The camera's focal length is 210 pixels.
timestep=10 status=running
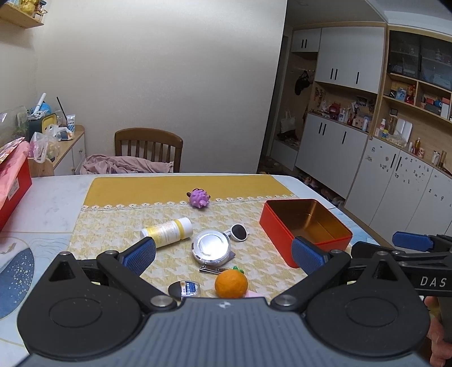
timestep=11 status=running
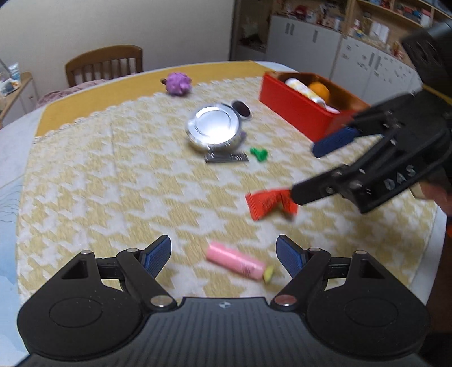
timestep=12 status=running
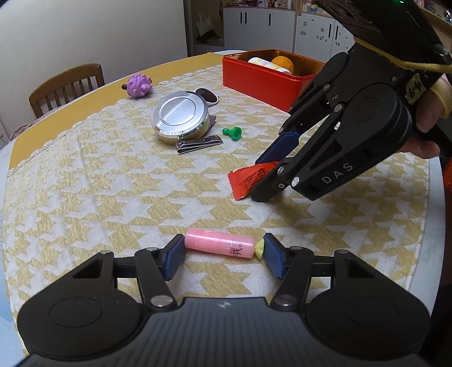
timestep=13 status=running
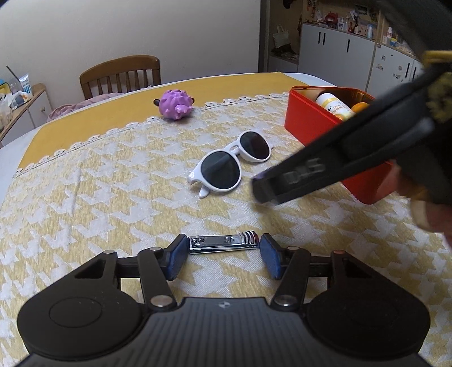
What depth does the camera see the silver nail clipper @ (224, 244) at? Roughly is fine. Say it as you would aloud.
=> six inches
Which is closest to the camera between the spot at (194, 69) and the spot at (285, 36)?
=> the spot at (194, 69)
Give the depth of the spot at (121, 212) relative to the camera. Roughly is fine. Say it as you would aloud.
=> seven inches
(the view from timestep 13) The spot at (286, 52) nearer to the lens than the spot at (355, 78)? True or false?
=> false
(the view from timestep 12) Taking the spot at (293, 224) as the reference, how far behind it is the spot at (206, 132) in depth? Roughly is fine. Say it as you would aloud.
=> four inches
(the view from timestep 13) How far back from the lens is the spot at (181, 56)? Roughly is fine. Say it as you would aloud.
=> thirty-nine inches
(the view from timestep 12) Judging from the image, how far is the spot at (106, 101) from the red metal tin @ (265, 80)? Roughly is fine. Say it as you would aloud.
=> thirteen inches
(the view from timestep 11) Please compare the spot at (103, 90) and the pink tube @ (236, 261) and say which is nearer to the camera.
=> the pink tube @ (236, 261)
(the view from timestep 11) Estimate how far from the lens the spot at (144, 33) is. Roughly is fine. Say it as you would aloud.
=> thirty-five inches
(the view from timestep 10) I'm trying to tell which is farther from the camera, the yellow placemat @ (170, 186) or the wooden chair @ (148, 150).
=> the wooden chair
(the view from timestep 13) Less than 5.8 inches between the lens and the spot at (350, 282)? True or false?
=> true
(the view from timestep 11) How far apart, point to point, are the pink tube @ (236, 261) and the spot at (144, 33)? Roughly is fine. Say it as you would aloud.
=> fifty inches
